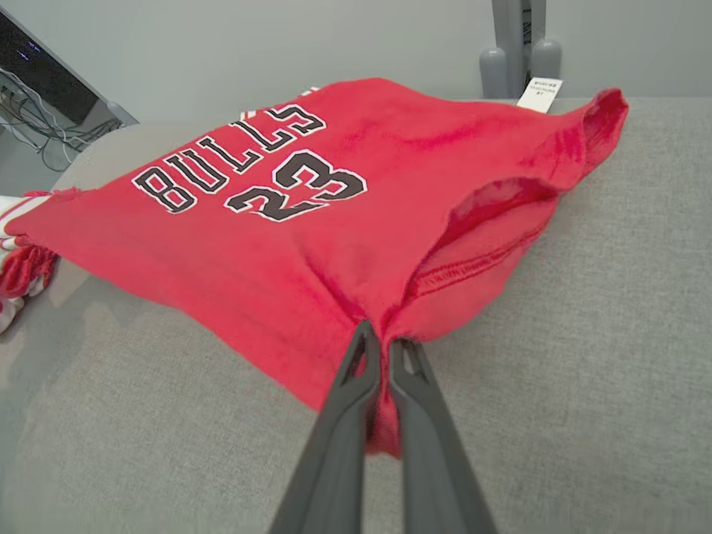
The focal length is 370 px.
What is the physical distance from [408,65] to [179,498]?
62.5cm

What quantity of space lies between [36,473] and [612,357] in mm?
464

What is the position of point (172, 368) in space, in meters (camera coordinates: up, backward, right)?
(-0.081, -0.291, -0.145)

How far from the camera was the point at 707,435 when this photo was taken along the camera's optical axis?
0.490 ft

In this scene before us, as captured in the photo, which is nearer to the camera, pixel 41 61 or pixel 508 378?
pixel 508 378

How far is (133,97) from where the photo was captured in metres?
0.946

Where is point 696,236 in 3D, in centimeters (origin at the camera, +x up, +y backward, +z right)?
(1.8, -19.4, 19.4)

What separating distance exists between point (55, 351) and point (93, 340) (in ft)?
0.187

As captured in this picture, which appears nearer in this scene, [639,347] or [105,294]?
[639,347]

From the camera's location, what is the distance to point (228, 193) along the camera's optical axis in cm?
28.6

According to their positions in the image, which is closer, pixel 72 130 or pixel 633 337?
pixel 633 337

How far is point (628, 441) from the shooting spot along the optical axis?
0.160 metres

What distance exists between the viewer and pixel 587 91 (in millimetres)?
524

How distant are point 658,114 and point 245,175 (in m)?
0.312

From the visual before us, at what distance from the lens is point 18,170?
1788mm

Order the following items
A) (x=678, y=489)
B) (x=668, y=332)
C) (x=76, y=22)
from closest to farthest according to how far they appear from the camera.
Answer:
(x=678, y=489) < (x=668, y=332) < (x=76, y=22)

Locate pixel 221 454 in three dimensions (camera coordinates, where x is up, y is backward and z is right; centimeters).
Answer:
(-12.6, -24.1, -9.1)

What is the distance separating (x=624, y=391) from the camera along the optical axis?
6.68 inches

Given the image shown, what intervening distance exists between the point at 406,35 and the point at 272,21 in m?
0.223

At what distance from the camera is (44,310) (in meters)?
0.408

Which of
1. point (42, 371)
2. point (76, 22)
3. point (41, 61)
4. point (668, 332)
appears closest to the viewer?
point (668, 332)

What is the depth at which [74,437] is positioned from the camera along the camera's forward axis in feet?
1.018

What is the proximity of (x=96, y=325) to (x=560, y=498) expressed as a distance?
15.78 inches
